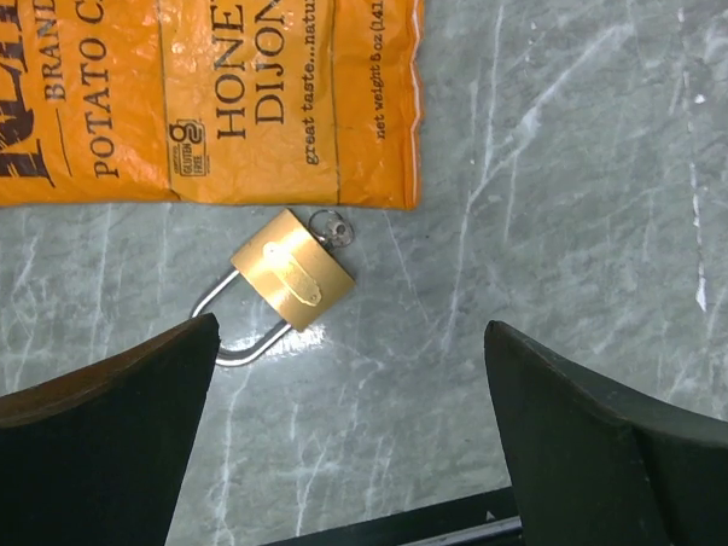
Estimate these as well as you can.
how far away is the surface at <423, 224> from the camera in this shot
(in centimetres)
about 31.9 centimetres

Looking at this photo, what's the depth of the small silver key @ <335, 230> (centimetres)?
about 31.2 centimetres

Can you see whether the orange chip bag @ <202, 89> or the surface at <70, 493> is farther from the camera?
the orange chip bag @ <202, 89>

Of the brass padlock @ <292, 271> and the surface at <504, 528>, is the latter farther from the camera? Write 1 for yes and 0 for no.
1

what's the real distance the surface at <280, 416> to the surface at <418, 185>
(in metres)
about 0.185 metres

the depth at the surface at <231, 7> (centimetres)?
about 26.6 centimetres

